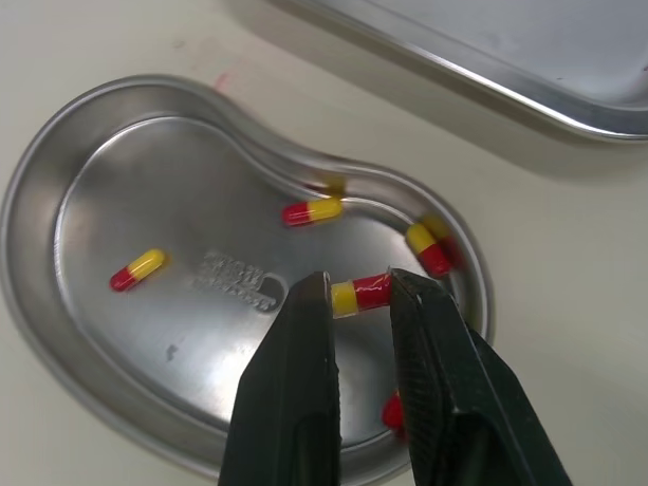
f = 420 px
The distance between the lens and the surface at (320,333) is 7.2 cm.
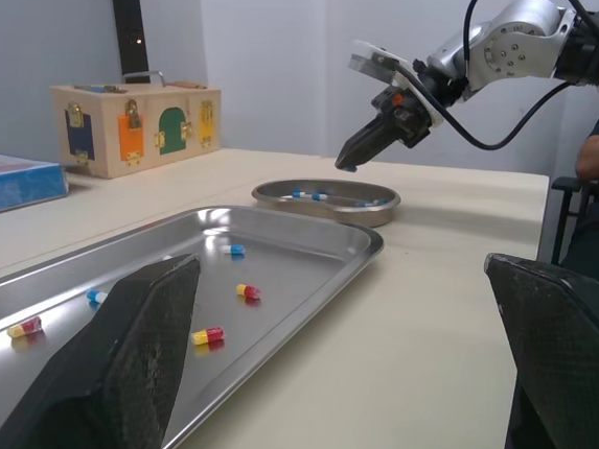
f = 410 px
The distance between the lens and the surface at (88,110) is 64.4 cm.
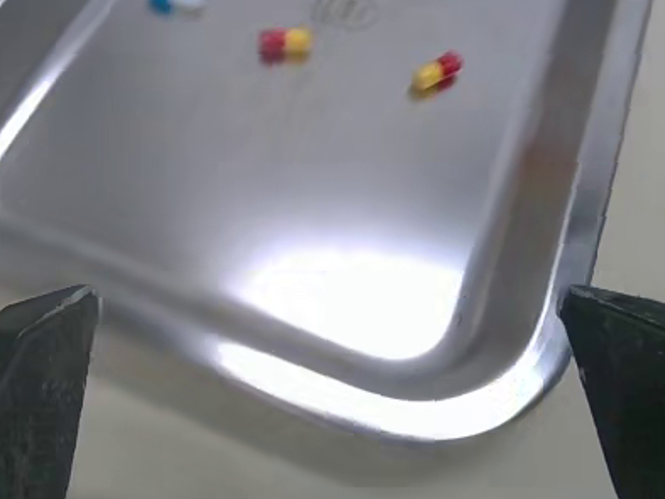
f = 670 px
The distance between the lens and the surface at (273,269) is 20.8 cm.
